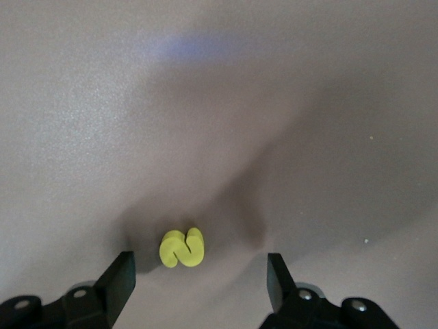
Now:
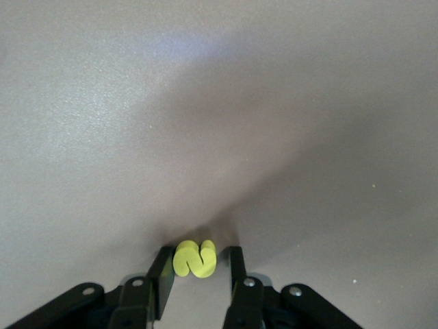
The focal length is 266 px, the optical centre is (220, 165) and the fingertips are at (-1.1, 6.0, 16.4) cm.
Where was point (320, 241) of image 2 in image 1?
[324, 205]
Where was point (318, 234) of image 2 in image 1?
[321, 198]
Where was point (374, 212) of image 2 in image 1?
[376, 165]
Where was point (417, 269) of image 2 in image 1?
[431, 219]
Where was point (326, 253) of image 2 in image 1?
[332, 216]
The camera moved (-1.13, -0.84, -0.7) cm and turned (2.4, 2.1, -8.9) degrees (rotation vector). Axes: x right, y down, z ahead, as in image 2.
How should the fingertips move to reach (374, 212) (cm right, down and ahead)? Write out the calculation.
In image 1: (376, 165)
Lens distortion: small
With the camera's turn undone = (376, 165) rotated by (-2.4, -2.1, 8.9) degrees = (361, 199)
Parallax in x = 361 - 374 = -13 px
Pixels from centre = 361 - 220 = 141 px
Depth = (focal length · move right - pixels from centre · move ahead) / parallax = (266 · (-1.13) - 141 · (-0.7)) / (-13) = (-300.58 - (-98.7)) / (-13) = -201.88 / (-13) = 15.5 cm
Right of the camera = (x - centre x) · depth / focal length = (374 - 220) · 15.5 / 266 = 9.0 cm
Down from the camera = (y - centre y) · depth / focal length = (212 - 165) · 15.5 / 266 = 2.7 cm
Offset = (right, down, depth) - fingertips = (9.0, 2.7, 15.5) - (-1.1, 6.0, 16.4) = (10.1, -3.3, -0.9) cm
Between the fingers? no
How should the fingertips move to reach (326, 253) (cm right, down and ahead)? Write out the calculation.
In image 1: (332, 216)
Lens distortion: small
With the camera's turn undone = (332, 216) rotated by (-2.4, -2.1, 8.9) degrees = (312, 243)
Parallax in x = 312 - 326 = -14 px
Pixels from centre = 312 - 220 = 92 px
Depth = (focal length · move right - pixels from centre · move ahead) / parallax = (266 · (-1.13) - 92 · (-0.7)) / (-14) = (-300.58 - (-64.4)) / (-14) = -236.18 / (-14) = 16.9 cm
Right of the camera = (x - centre x) · depth / focal length = (326 - 220) · 16.9 / 266 = 6.7 cm
Down from the camera = (y - centre y) · depth / focal length = (253 - 165) · 16.9 / 266 = 5.6 cm
Offset = (right, down, depth) - fingertips = (6.7, 5.6, 16.9) - (-1.1, 6.0, 16.4) = (7.8, -0.4, 0.5) cm
Between the fingers? no
